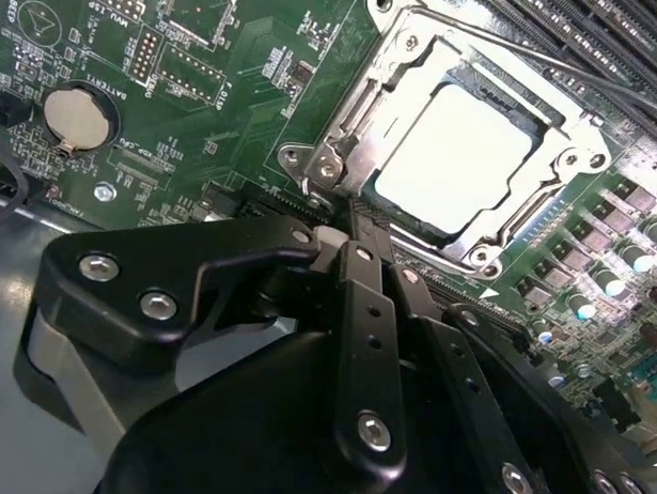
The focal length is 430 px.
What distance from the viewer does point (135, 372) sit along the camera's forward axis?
0.070 meters

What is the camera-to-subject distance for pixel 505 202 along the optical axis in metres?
0.154

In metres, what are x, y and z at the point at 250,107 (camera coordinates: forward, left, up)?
(0.142, 0.026, 0.047)

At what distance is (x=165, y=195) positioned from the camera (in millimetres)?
158

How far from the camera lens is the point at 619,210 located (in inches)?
6.29

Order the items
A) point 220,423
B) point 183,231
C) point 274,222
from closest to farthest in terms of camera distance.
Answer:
1. point 220,423
2. point 183,231
3. point 274,222

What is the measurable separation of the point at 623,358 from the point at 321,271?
18.0cm

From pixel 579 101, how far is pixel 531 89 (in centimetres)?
1.8

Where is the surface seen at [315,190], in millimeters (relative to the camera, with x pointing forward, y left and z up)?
(154, 5, 20)

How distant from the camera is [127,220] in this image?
0.163m

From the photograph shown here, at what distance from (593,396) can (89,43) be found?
0.898 feet

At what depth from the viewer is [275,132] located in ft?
0.479

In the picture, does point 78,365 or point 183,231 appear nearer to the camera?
point 78,365

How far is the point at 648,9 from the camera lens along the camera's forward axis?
12.5 centimetres

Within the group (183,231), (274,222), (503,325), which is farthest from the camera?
(503,325)

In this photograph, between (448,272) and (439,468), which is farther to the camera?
(448,272)

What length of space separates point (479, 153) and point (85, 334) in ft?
0.412

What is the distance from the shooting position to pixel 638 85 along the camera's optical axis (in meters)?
0.138

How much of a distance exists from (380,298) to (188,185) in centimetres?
9.1

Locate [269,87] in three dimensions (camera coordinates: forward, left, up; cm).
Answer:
(13.8, 1.9, 5.2)

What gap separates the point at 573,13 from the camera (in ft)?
0.412

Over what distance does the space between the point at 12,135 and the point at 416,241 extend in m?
0.151

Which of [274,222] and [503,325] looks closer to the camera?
[274,222]
